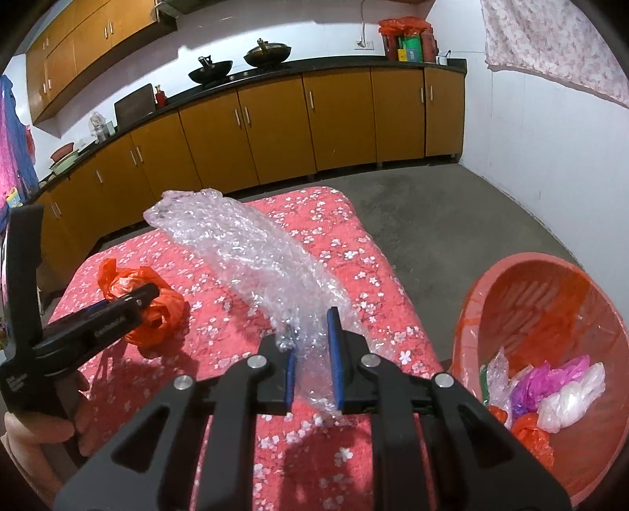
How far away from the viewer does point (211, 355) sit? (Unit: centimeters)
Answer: Around 16.9cm
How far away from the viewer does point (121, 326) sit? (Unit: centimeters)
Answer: Around 10.9cm
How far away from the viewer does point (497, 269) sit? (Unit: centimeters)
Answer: Around 18.1cm
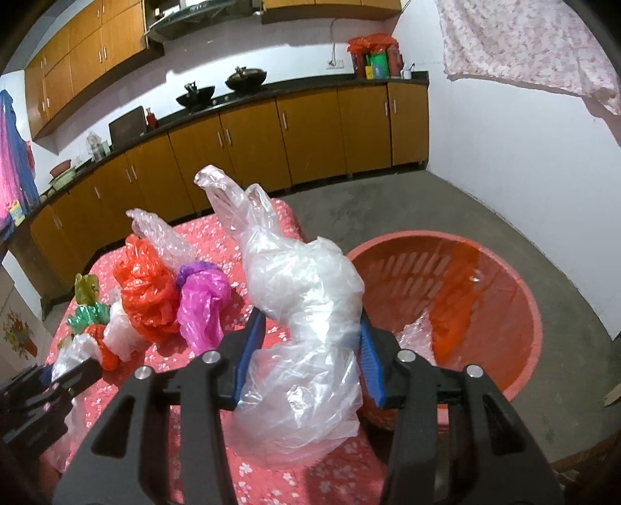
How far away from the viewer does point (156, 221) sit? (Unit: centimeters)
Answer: Around 28.9cm
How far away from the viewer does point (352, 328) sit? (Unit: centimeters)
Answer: Around 10.1cm
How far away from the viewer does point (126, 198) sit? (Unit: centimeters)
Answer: Around 138.9cm
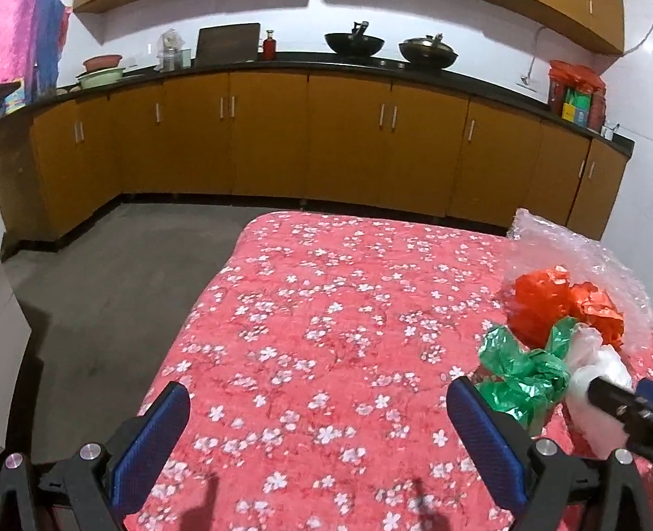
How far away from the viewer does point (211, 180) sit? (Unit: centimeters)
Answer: Around 155.5cm
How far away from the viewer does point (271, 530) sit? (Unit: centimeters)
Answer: Around 10.9cm
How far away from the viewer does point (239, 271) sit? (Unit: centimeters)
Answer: Around 28.7cm
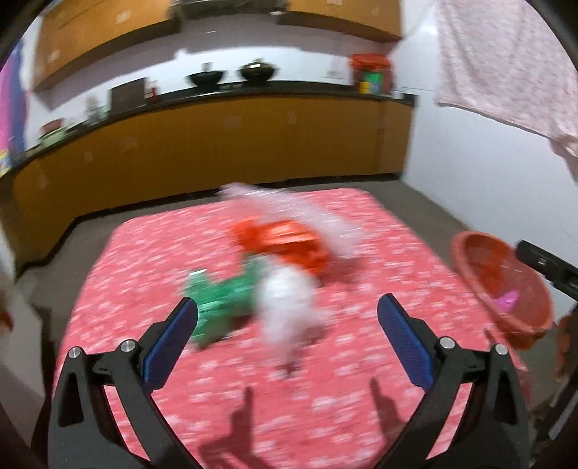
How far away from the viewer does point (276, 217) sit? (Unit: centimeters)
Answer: Around 25.4cm
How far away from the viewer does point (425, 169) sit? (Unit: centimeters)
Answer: Around 159.3cm
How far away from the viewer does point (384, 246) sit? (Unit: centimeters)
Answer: Around 32.0cm
